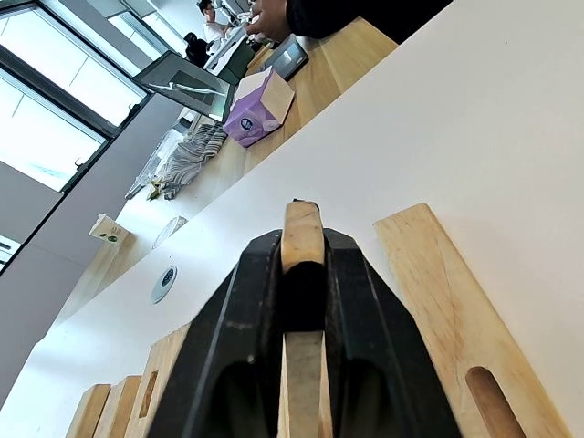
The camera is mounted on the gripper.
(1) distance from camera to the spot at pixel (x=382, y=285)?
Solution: Depth: 2.5 in.
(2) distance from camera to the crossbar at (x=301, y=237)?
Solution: Depth: 3.1 in.
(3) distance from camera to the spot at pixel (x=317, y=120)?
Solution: Depth: 14.7 in.
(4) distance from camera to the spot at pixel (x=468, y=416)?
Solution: Depth: 4.0 in.
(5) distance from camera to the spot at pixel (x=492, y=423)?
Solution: Depth: 3.9 in.
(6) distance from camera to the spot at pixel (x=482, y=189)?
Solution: Depth: 6.6 in.
